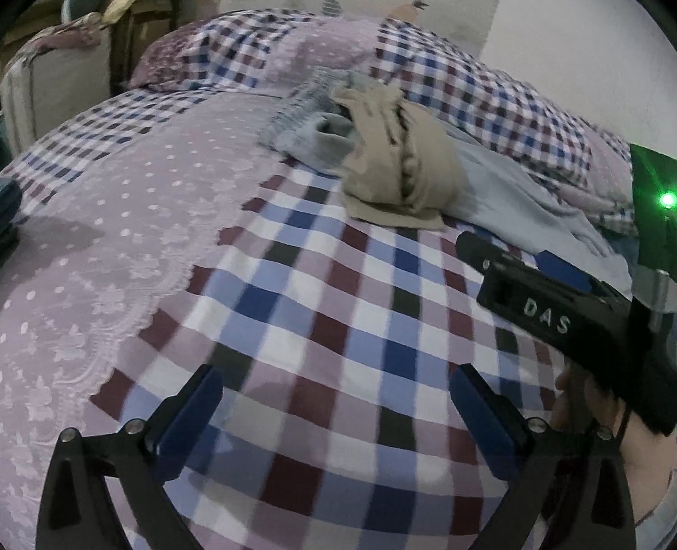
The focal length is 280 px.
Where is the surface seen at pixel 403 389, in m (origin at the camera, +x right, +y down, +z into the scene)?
(0.039, 0.068, 0.154)

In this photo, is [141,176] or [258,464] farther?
[141,176]

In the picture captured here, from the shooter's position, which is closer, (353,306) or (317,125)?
(353,306)

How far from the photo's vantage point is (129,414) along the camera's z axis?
9.2cm

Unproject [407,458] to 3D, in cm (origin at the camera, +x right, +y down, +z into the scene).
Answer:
(3.7, 9.7, 12.1)

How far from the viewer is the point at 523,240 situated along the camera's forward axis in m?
0.300

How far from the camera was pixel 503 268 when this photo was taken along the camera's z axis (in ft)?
0.333

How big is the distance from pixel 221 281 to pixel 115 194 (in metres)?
0.186

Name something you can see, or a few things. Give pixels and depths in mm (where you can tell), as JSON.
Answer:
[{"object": "checked bedspread", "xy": [339, 336], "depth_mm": 168}, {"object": "crumpled beige garment", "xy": [402, 165], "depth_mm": 246}, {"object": "pale grey-blue garment", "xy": [519, 196], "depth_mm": 344}, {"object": "green light", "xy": [667, 199]}, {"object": "checked pillow", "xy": [474, 88], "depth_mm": 462}]

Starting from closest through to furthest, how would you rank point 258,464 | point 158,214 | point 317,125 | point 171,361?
point 258,464 → point 171,361 → point 158,214 → point 317,125

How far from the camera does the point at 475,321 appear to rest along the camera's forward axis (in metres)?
0.207

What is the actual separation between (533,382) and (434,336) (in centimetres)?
10.6

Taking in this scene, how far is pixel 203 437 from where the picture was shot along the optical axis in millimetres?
100

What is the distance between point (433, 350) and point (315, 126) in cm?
26.4

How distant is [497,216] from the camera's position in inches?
12.28

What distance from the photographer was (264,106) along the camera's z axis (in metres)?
0.422

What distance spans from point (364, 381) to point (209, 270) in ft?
0.411

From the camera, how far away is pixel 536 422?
0.194 ft
